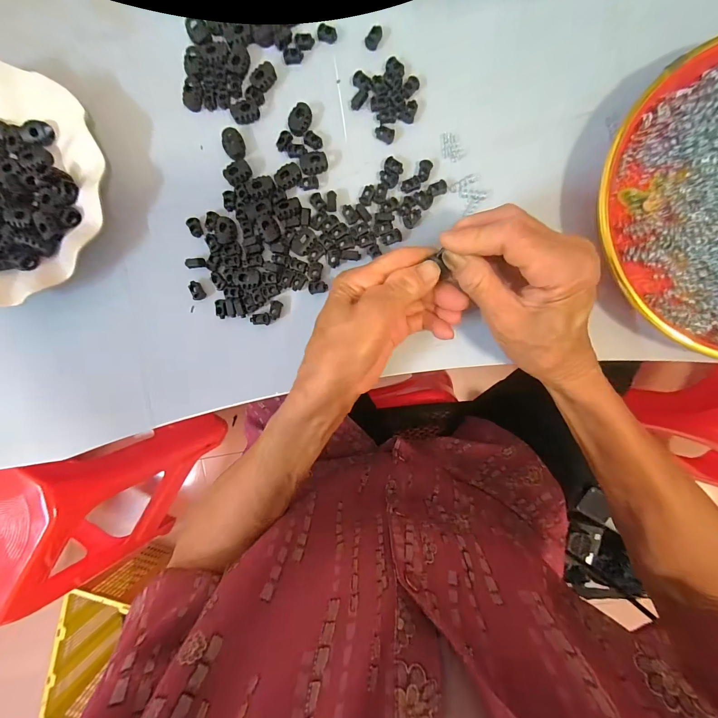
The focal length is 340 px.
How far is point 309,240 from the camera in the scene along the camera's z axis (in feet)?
0.887

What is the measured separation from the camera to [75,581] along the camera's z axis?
811 millimetres

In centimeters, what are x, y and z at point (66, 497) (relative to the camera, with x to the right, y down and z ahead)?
(-53.5, 25.3, 61.6)

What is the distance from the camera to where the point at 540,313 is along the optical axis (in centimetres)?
20.1

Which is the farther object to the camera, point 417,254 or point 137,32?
point 137,32

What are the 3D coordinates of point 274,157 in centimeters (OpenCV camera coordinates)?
(-6.9, -16.3, 27.3)

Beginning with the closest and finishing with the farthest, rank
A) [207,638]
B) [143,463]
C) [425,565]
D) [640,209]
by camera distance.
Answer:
1. [207,638]
2. [425,565]
3. [640,209]
4. [143,463]

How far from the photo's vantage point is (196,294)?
0.903 feet

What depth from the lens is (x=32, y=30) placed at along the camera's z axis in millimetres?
282

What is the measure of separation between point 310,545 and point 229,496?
0.073m

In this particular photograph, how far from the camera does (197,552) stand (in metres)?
0.258

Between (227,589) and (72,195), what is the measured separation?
1.032ft

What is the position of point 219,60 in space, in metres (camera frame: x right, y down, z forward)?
(-0.111, -0.236, 0.266)

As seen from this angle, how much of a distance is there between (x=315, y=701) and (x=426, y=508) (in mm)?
169

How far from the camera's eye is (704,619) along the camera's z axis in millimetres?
226

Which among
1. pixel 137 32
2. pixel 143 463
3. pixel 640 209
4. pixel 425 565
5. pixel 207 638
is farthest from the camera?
pixel 143 463

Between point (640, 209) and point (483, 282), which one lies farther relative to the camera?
point (640, 209)

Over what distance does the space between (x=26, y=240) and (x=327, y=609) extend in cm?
34.3

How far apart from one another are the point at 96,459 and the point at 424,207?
0.784 m

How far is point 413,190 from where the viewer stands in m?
0.266

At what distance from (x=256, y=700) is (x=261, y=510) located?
114 millimetres

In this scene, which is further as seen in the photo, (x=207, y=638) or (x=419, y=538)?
(x=419, y=538)

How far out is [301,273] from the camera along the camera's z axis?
27.3 cm
